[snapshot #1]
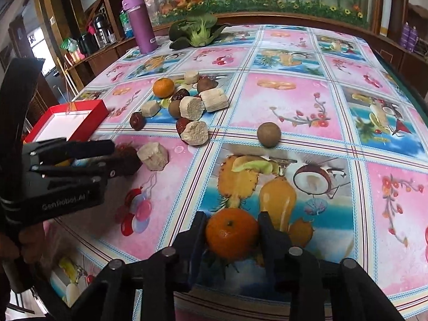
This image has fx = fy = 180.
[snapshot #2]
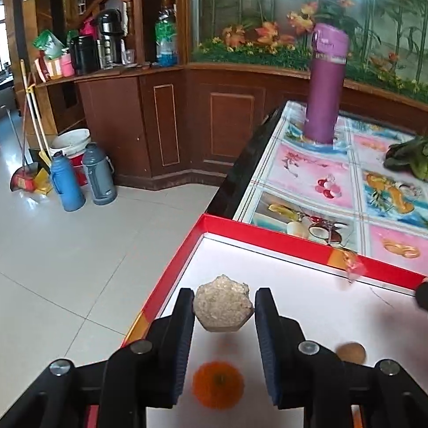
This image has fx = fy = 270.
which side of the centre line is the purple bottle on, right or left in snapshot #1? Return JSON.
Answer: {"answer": "left"}
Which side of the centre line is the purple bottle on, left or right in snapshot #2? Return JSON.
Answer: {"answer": "right"}
